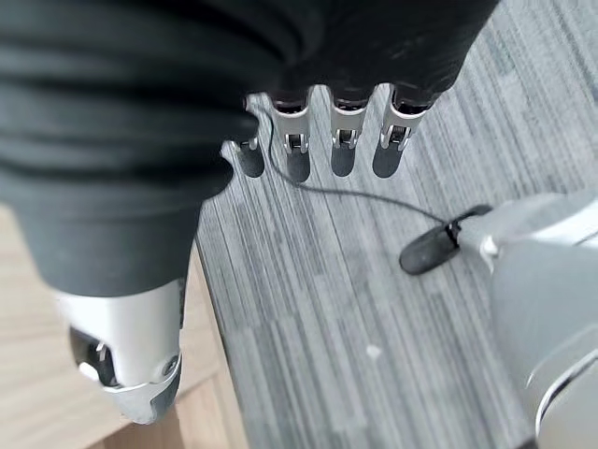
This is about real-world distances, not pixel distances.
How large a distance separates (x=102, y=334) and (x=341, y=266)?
0.60 meters

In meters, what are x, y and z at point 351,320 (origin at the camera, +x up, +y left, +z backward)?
(-0.172, -0.142, -0.627)

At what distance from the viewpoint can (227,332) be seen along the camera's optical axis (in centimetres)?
71.8

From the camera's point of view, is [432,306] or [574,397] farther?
[432,306]

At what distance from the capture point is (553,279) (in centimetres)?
21.8

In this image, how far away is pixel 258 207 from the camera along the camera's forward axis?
0.70m

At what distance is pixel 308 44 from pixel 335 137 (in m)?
0.11

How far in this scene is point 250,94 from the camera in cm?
6.4

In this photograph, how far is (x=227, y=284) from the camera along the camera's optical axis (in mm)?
721

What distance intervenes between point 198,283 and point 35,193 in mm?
667

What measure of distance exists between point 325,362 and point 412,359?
17.7 centimetres

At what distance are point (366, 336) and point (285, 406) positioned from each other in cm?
25.0

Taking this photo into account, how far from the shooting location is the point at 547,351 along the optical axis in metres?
0.19

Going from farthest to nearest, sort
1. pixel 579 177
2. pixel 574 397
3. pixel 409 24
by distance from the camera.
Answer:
pixel 579 177 > pixel 574 397 > pixel 409 24

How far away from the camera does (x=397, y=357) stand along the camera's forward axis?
0.60 metres

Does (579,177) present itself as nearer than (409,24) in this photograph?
No

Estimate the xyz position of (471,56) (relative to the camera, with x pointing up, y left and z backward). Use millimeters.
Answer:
(353, -359, -565)

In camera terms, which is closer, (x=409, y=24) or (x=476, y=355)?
(x=409, y=24)

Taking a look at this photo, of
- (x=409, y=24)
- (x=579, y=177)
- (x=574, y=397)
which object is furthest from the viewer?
(x=579, y=177)

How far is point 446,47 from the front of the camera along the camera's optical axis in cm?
7.0

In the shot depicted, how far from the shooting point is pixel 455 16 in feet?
0.20

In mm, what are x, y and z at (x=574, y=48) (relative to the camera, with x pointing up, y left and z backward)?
(347, -524, -517)
